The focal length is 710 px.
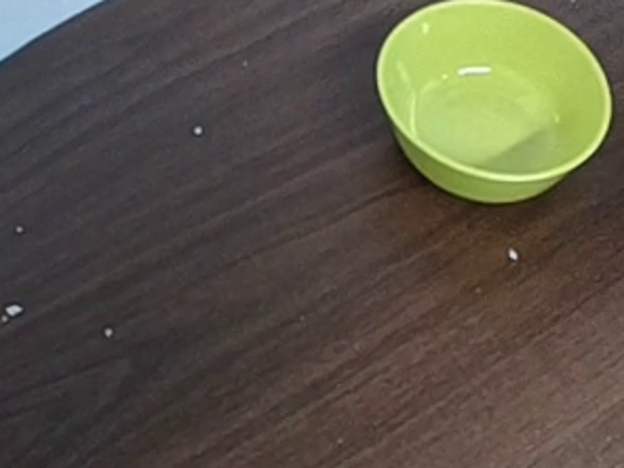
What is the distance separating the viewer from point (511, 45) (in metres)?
0.362

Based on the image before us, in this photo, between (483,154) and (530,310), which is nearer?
(530,310)

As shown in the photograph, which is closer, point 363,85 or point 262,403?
point 262,403

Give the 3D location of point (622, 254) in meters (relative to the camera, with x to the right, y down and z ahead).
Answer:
(0.158, 0.007, 0.339)

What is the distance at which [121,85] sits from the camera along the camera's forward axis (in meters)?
0.405

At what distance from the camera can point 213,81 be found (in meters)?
0.402

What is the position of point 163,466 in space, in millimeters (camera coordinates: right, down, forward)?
(-65, 103, 298)

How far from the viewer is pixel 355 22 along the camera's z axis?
420mm

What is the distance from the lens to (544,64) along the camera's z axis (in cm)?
35.6

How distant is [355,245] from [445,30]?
0.405ft

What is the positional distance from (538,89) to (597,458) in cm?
19.0

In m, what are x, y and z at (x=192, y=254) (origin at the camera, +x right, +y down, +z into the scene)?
(-0.059, 0.010, 0.349)

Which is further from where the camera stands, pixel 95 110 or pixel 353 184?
pixel 95 110

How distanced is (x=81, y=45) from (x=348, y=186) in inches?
7.88

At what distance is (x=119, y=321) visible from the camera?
0.333 m

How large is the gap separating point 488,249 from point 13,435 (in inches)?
9.73

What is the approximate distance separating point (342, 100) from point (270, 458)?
198 mm

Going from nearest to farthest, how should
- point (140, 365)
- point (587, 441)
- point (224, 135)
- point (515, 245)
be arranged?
point (587, 441) → point (140, 365) → point (515, 245) → point (224, 135)

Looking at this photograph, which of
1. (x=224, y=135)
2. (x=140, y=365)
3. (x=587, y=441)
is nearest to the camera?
(x=587, y=441)

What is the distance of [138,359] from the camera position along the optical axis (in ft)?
1.059

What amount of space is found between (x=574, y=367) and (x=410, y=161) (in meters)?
0.134

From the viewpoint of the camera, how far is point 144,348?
32.5cm

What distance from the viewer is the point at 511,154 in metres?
0.358
